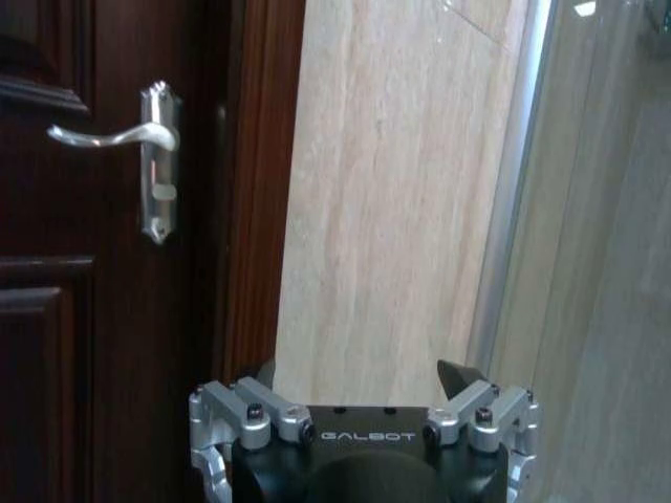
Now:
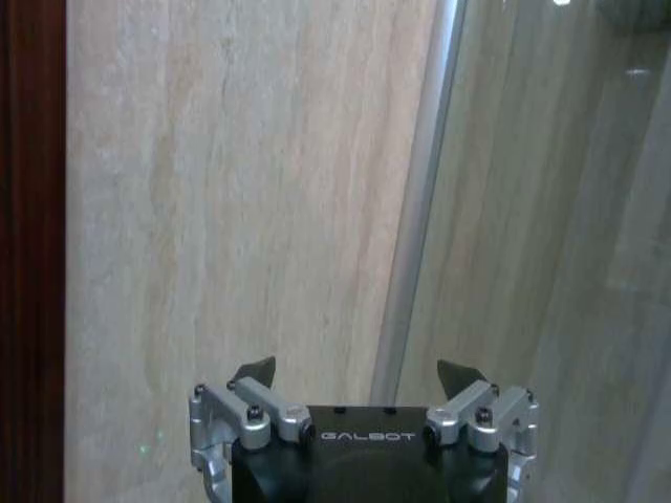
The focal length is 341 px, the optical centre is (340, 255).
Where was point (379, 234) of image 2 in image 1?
[470, 263]
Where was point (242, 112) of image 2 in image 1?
[385, 177]
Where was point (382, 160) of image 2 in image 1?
[475, 201]
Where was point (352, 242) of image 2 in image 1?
[452, 273]
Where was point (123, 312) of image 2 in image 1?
[301, 348]
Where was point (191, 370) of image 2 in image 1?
[340, 391]
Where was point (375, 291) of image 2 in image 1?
[465, 313]
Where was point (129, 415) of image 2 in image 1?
hidden
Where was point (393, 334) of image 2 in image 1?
[480, 349]
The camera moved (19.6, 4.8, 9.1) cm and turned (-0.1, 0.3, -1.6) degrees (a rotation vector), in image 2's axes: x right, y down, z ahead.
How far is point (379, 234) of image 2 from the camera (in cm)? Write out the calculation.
Match in image 1: (470, 263)
Lens distortion: small
Corrected for the turn = (470, 263) rotated by (0.1, -0.3, 1.6) degrees = (468, 266)
Disparity in x = 468 - 379 = 89 px
Pixels from centre = 468 - 340 = 128 px
Depth = (focal length * move right - pixels from centre * move ahead) / disparity = (341 * 19.6 - 128 * 9.1) / 89 = (6683.6 - 1164.8) / 89 = 5518.8 / 89 = 62.0 cm
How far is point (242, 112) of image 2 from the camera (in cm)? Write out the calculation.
Match in image 1: (385, 177)
Lens distortion: small, but non-square pixels can throw off triangulation
Estimated depth: about 43.6 cm
